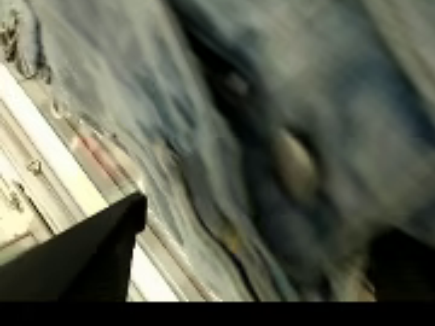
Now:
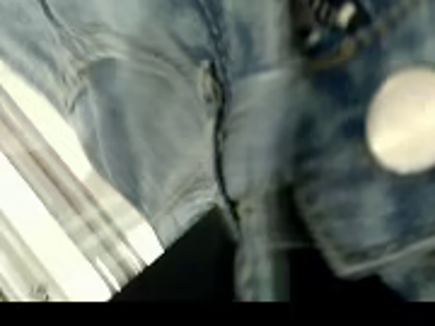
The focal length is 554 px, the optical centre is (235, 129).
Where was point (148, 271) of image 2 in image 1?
on the gripper
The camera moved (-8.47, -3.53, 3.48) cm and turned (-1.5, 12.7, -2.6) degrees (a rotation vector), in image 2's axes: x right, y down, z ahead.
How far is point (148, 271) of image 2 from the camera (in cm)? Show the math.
In image 1: it moves with the camera, so can't triangulate
Depth ≈ 13.5 cm
